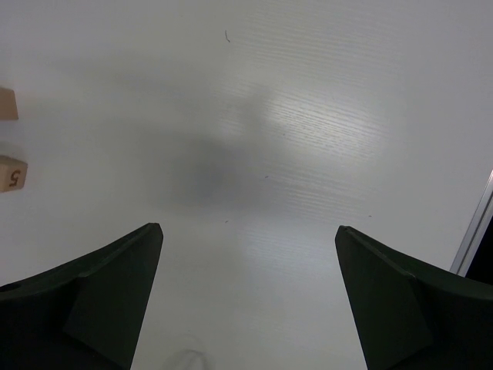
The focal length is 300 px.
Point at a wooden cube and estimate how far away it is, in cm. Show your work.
Position in the image: (12, 169)
Edge pixels: (13, 159), (13, 190)
Span in the image = 190 - 159 = 31 px
Physical span ≈ 3.3 cm
Depth = focal length × physical span / span in the image = 300 × 3.3 / 31 = 31.9 cm
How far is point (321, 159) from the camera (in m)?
0.324
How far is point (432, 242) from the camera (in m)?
0.347
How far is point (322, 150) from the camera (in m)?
0.322
